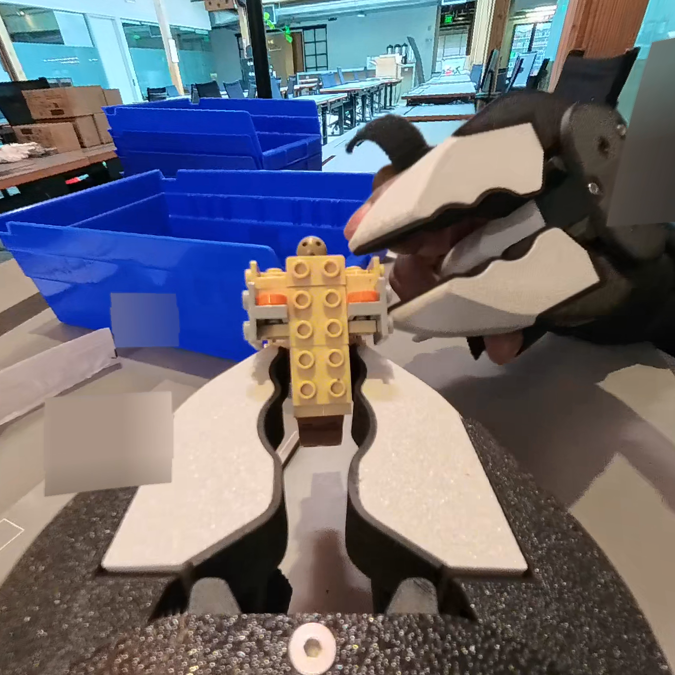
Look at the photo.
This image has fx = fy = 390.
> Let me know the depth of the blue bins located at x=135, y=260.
Roughly 28.4 cm from the viewpoint.
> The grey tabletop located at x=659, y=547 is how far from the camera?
About 17.8 cm from the camera.
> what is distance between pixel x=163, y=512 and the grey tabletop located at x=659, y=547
Around 22.1 cm.
